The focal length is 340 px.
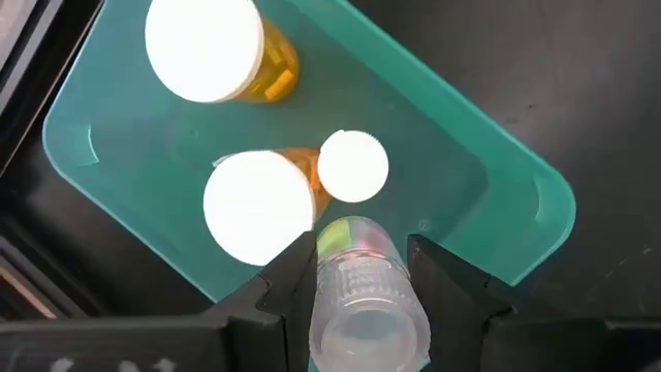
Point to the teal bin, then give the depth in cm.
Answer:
(506, 207), 16.0 cm

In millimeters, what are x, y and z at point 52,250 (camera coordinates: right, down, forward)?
(-200, 44, 236)

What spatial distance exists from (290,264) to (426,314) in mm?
38

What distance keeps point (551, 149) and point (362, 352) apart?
0.147m

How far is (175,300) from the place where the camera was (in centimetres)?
22.6

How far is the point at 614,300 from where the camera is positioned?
6.86 inches

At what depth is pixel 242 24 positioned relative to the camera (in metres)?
0.118

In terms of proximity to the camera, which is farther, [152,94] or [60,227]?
[60,227]

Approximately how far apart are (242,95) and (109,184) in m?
0.075

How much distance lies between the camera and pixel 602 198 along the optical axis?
167 millimetres

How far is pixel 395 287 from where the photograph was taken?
0.082 meters

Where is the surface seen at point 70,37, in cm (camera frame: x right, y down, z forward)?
(-15.7, -9.1, 19.8)

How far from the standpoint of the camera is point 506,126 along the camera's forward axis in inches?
6.65

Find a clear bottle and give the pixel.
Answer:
[356, 295]

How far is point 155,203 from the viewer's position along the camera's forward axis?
6.43 inches

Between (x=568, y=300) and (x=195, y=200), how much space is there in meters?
0.211

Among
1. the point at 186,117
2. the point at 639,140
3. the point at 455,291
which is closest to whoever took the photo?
the point at 455,291

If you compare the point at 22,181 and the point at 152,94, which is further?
the point at 22,181

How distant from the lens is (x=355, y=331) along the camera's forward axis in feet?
0.258
